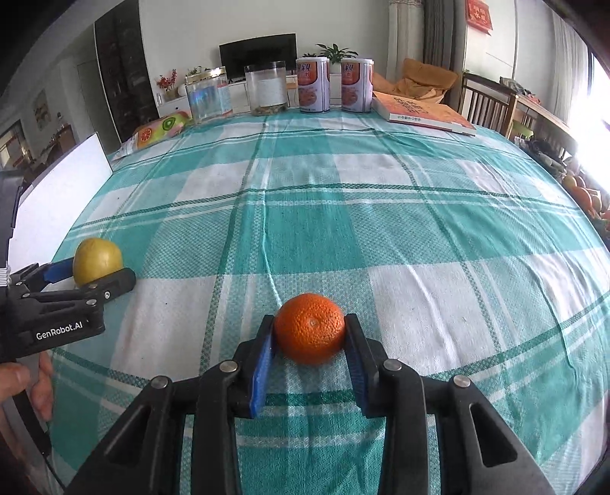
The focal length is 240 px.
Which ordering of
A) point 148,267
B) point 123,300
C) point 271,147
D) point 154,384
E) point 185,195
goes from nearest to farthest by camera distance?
point 154,384
point 123,300
point 148,267
point 185,195
point 271,147

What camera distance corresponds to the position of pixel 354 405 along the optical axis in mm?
96

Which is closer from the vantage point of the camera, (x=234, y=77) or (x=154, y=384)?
(x=154, y=384)

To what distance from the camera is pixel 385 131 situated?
32.1 cm

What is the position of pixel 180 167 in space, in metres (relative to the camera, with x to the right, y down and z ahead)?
(-0.181, -0.133, 0.275)

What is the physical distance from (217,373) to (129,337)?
10.5cm

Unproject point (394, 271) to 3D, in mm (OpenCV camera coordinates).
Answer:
(56, 6, 147)

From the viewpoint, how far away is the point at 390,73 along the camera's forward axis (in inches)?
72.45

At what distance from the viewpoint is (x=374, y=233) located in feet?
0.57

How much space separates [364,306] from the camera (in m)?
0.13

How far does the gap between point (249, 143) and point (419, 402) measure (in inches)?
13.62

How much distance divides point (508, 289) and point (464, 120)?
0.44 metres

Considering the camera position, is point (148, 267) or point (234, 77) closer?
point (148, 267)

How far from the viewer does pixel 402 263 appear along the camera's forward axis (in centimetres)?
15.2

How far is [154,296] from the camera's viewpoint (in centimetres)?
14.1

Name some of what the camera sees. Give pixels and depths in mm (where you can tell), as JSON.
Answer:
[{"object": "upright board", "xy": [61, 198]}, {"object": "pear", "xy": [97, 260]}, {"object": "book", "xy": [419, 112], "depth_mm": 350}]

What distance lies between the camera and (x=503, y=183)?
0.755 feet

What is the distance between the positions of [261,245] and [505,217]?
0.820ft
